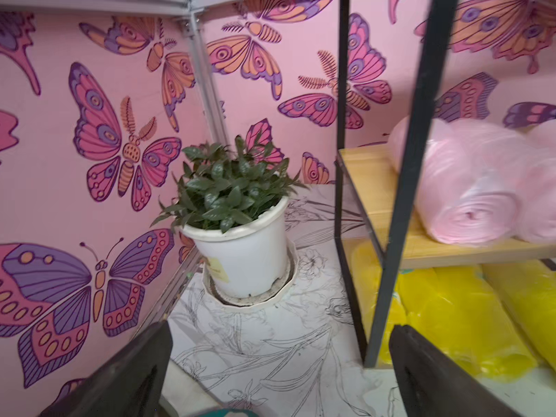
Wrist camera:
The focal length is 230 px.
Does point x=283, y=35 fall at a range of less than 0.3 m from the camera?
(A) No (B) Yes
A
Range to point x=276, y=49?
(A) 2.23 m (B) 1.05 m (C) 0.23 m (D) 0.49 m
D
In the actual world, point x=408, y=338 is how far from point x=276, y=49?
(A) 0.23 m (B) 0.55 m (C) 0.36 m
B
Compared with point x=408, y=338, is point x=420, y=165 closer to the camera?
(A) No (B) Yes
A
How far back from the lens is point x=150, y=22?
(A) 0.62 m (B) 0.41 m
B
Depth of point x=156, y=394 from the viewer?
(A) 0.16 m (B) 0.09 m
B
What depth would a depth sensor at the camera report for point x=378, y=34?
(A) 0.44 m (B) 0.90 m
A
Estimate, in the real 3D scene, the distance from point x=420, y=165 to point x=378, y=34.
(A) 0.45 m (B) 0.79 m (C) 1.40 m (D) 0.26 m
A
